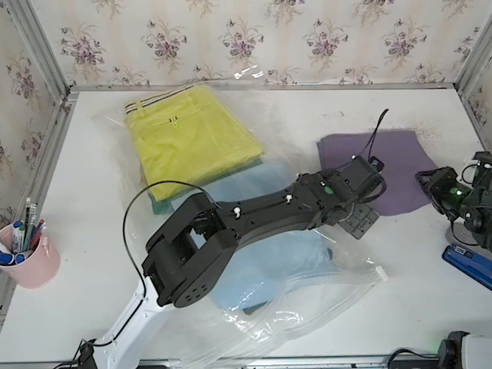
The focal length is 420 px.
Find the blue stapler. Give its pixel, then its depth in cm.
(481, 271), 87.1 cm
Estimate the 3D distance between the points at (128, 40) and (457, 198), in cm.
88.5
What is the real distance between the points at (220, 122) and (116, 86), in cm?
42.6
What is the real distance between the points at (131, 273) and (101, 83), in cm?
81.8
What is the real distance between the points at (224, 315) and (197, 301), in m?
0.285
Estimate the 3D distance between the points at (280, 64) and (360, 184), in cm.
57.4
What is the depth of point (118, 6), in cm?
107.2
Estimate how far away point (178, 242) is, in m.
0.558
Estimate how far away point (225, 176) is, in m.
0.970
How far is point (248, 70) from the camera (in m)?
1.203
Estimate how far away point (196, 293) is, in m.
0.533
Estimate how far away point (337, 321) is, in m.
0.809
